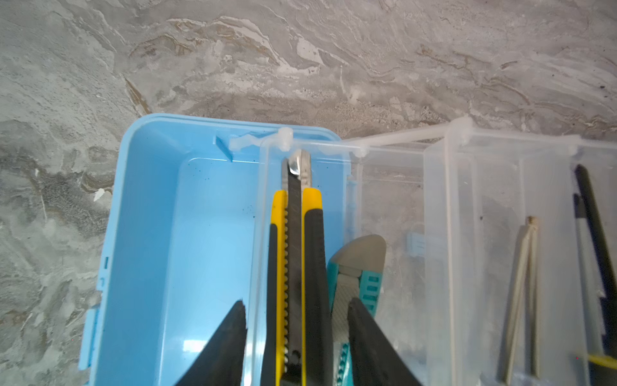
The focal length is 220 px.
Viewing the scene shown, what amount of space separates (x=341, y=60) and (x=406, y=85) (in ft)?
0.255

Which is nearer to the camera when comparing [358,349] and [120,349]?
[358,349]

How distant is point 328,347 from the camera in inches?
3.17

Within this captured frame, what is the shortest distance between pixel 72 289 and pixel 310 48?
32.5 centimetres

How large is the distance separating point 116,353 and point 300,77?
265 mm

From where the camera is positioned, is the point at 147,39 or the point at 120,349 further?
the point at 147,39

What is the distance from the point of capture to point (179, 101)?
224mm

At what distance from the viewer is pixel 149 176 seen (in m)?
0.165

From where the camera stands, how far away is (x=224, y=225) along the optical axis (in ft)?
0.682

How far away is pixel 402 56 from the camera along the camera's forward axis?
245 mm

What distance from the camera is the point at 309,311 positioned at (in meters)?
0.085

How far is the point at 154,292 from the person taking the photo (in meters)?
0.181

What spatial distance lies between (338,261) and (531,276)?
0.093m

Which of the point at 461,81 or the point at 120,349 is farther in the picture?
the point at 461,81

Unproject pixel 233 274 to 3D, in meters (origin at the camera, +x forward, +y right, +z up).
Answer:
(0.203, -0.057, -0.075)

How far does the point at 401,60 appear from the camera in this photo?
245 mm

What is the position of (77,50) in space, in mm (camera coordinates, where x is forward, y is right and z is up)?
(224, -225, 136)

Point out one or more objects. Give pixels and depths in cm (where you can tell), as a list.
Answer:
- yellow-and-black utility knife (296, 254)
- light blue box (186, 234): 20.5 cm
- teal knife (358, 267): 12.7 cm
